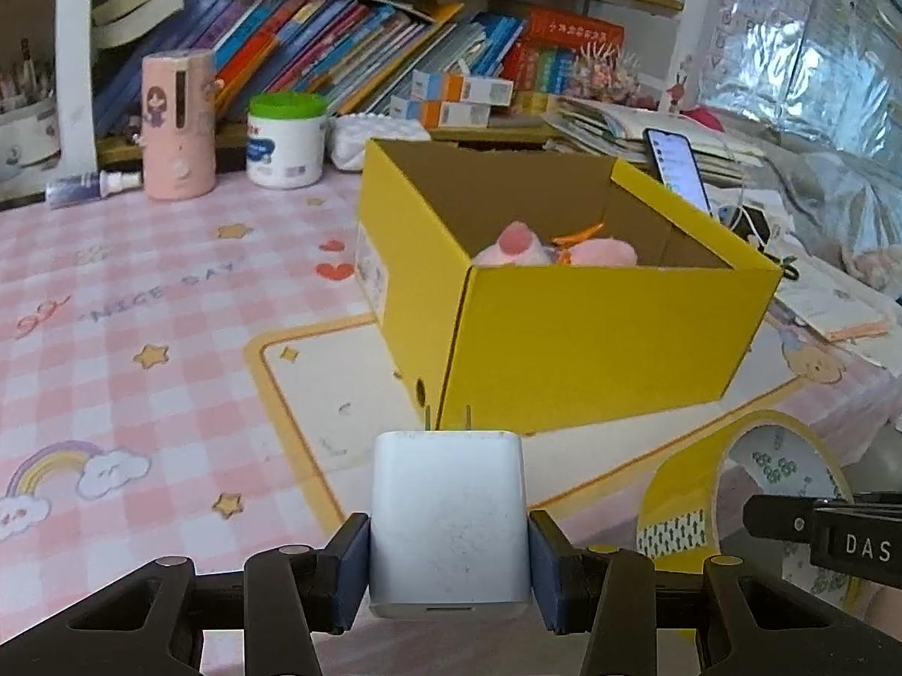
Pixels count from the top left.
**Question:** Of two statements, 'the pink checked cloth near <37, 359> is left of the centre' and 'the pink checked cloth near <37, 359> is right of the centre', which is false, the first or the second?
**Answer:** the second

**Question:** In photo terms, if a rope tied to the pink checked cloth near <37, 359> is pulled rightwards, does the pink checked cloth near <37, 359> move toward the centre or away from the centre?
**Answer:** toward the centre

**Question:** Suppose you trimmed away the left half of the picture. Would most of the yellow box near <595, 336> remain?
**Answer:** yes

